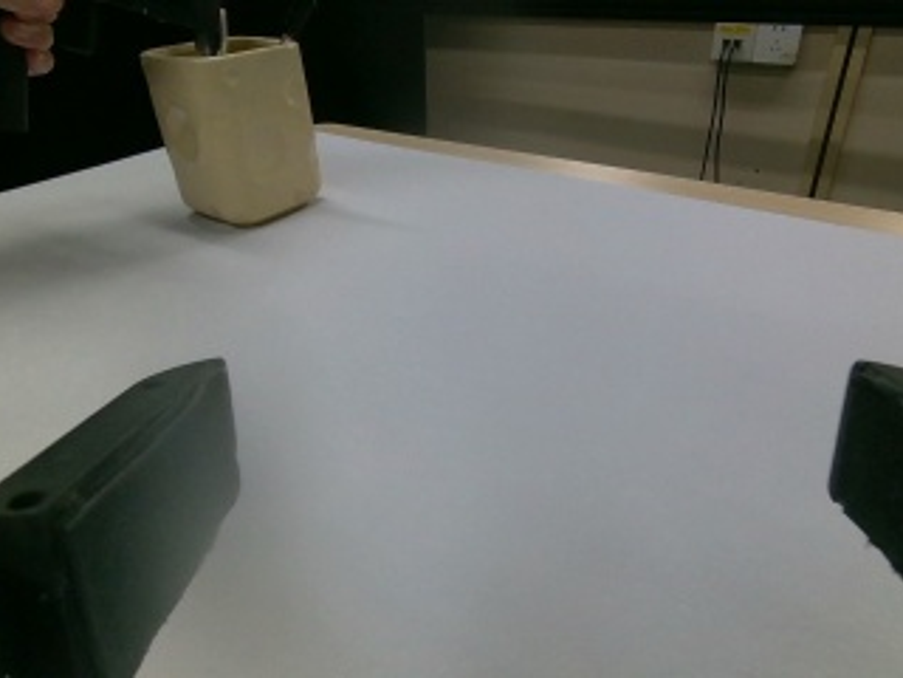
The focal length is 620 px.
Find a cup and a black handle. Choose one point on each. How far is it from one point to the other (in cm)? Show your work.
Cup: pixel (229, 97), depth ≈ 37.2 cm
Black handle: pixel (1, 63), depth ≈ 34.4 cm
Offset across the image ≈ 11.8 cm
Depth offset = 37.2 − 34.4 = 2.8 cm
Distance = √(offset across the image² + depth offset²) = √(11.8² + 2.8²) = 12.1 cm
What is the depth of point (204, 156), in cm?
39.0
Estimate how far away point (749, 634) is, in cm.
16.2
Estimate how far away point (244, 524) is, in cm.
20.2
